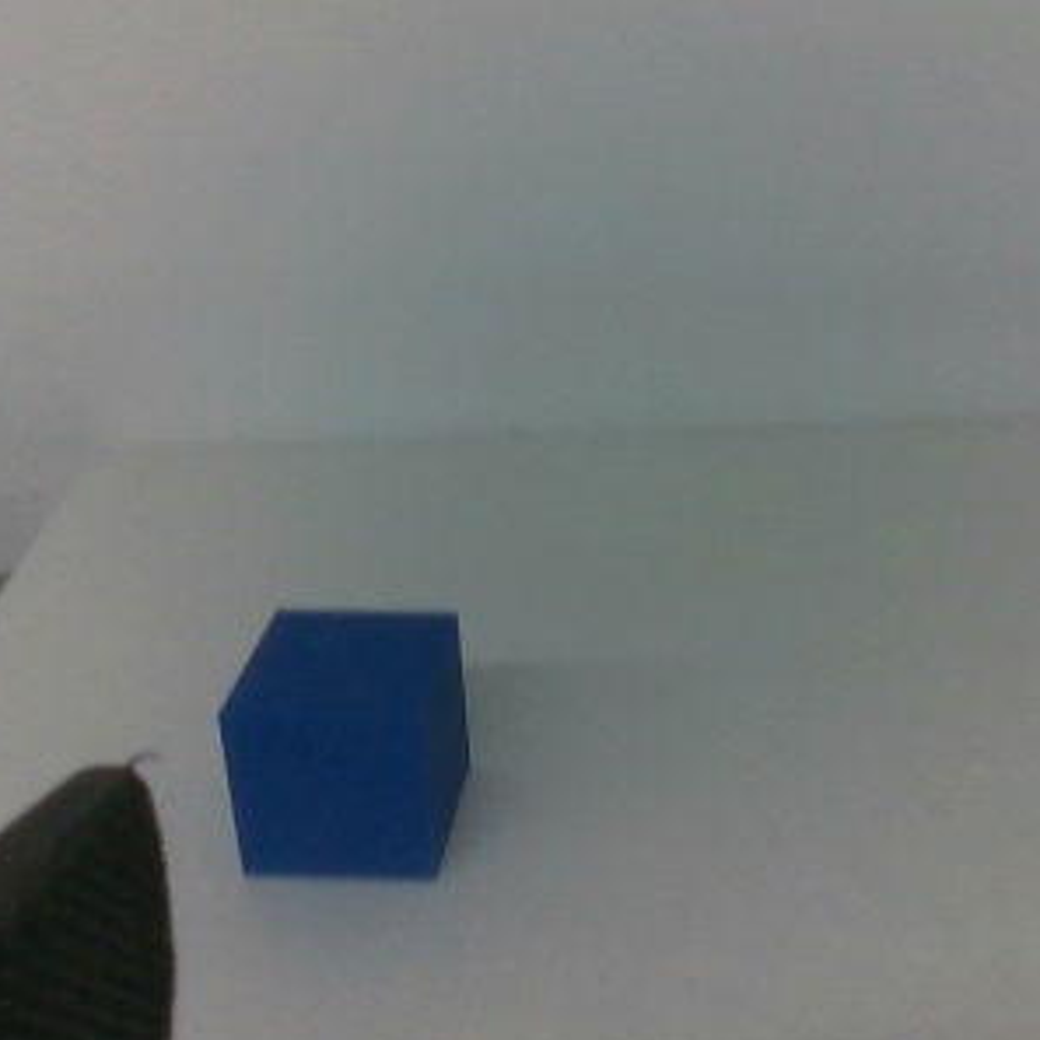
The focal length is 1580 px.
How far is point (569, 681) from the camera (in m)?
0.491
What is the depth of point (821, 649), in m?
0.499
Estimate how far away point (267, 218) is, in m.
0.605
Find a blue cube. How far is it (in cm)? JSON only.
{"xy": [341, 744], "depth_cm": 38.7}
